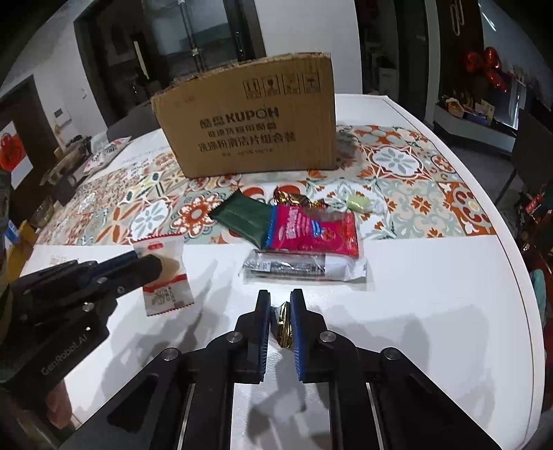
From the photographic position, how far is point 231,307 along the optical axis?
0.559 feet

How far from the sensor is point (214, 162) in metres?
0.279

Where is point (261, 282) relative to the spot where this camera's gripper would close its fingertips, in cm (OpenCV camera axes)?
(-1.7, 0.2, 5.2)

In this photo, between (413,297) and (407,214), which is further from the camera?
(407,214)

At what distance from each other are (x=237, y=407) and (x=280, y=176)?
0.262 meters

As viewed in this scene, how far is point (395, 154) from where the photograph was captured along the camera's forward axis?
0.277 metres

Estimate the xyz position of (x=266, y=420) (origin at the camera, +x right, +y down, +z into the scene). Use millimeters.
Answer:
(-9, 127, 109)

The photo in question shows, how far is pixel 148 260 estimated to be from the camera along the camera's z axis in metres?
0.122

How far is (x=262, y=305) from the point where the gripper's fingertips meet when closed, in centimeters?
2.8

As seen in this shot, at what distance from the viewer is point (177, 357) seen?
0.061 m

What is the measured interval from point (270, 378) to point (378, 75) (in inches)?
146.03

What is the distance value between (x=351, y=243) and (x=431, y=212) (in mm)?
119

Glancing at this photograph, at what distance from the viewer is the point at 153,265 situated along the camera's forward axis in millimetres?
126

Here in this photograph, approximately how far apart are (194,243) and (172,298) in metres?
0.089

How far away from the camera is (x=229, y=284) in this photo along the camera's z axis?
0.185 metres

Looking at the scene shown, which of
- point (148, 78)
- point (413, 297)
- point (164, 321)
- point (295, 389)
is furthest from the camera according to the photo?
point (148, 78)

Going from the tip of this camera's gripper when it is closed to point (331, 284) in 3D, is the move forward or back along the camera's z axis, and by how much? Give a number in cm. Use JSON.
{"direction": "forward", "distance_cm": 4.0}

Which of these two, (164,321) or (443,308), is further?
(164,321)

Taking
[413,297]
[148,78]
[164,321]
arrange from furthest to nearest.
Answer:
[148,78] > [164,321] > [413,297]

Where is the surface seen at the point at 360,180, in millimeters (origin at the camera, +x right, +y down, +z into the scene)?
(101, -72, 246)

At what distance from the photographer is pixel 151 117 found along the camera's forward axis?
2.363 ft

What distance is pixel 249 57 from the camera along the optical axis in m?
1.027

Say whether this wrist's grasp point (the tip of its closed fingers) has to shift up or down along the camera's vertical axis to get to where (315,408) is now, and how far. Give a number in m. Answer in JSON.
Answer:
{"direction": "down", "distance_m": 0.080}

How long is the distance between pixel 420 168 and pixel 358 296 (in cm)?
22.2

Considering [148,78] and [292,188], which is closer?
[292,188]

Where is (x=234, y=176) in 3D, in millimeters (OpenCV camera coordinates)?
(-66, -90, 296)

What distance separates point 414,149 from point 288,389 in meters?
0.371
